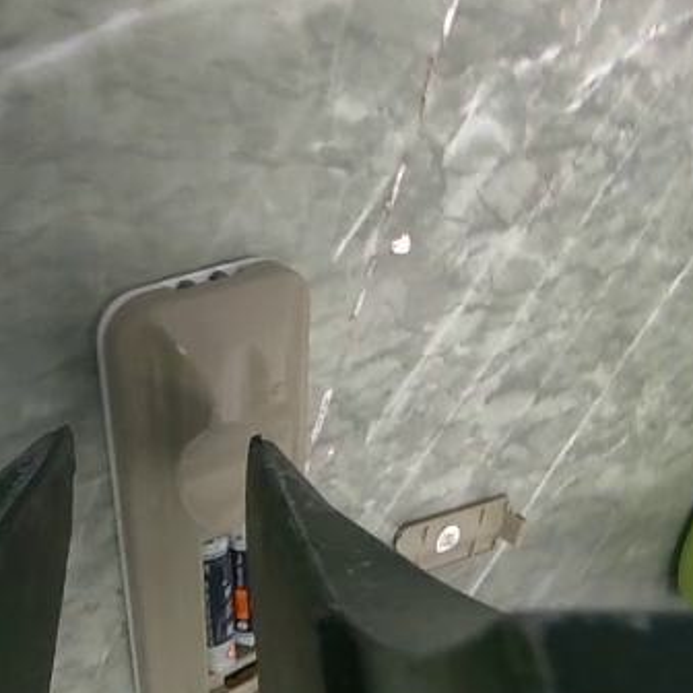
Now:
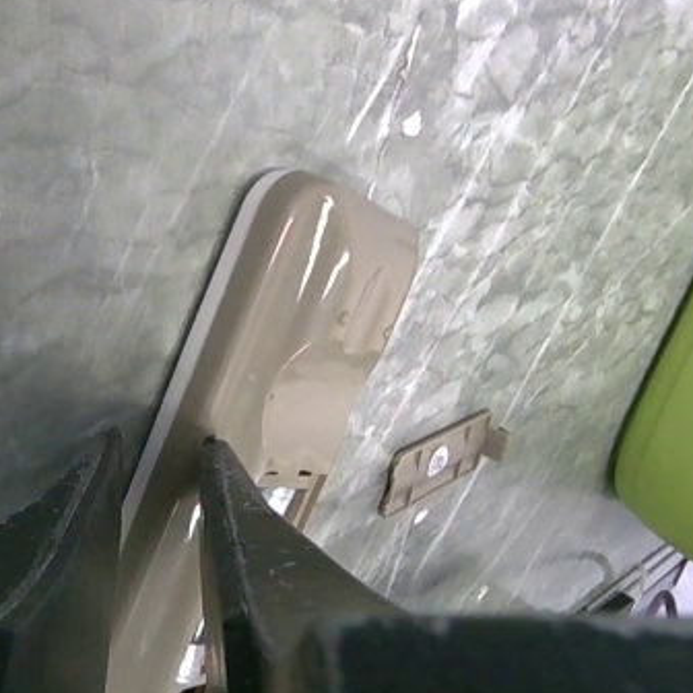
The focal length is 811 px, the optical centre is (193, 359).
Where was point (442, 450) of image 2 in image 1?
[452, 529]
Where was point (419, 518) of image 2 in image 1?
hidden
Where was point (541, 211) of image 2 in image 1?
[555, 317]
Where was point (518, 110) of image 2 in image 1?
[519, 230]
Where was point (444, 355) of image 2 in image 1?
[450, 442]
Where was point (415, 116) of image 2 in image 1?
[404, 238]
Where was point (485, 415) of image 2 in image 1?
[502, 500]
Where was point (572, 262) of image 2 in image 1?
[599, 363]
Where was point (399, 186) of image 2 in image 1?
[390, 295]
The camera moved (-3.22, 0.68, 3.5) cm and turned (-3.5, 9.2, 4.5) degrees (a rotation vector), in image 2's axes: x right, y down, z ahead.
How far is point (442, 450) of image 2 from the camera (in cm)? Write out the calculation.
In image 1: (452, 529)
Lens distortion: small
Without the rotation = (452, 529) rotated by (3.5, -9.2, -4.5) degrees = (323, 458)
Shift in x = 323 − 442 = -119 px
Pixels from centre = 323 − 193 = 130 px
Depth = (focal length × move right − pixels from centre × move ahead) / shift = (811 × (-3.22) − 130 × 3.5) / (-119) = (-2611.42 − 455) / (-119) = -3066.42 / (-119) = 25.8 cm
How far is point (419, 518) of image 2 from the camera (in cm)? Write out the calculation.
In image 1: hidden, so can't triangulate
Depth by eye ≈ 27.3 cm
